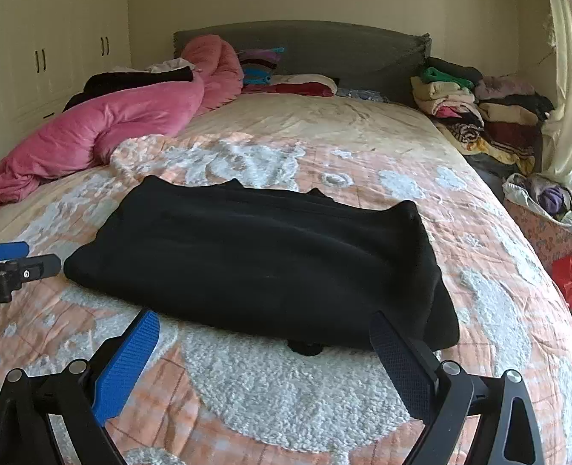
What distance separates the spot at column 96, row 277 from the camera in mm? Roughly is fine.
221 mm
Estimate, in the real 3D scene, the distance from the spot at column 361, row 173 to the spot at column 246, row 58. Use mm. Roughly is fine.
1638 mm
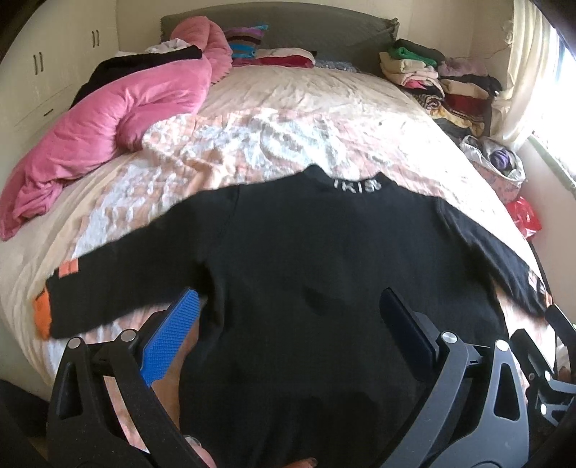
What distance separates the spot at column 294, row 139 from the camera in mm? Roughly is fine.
464 mm
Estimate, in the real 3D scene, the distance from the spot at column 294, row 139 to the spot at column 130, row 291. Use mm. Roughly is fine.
426 mm
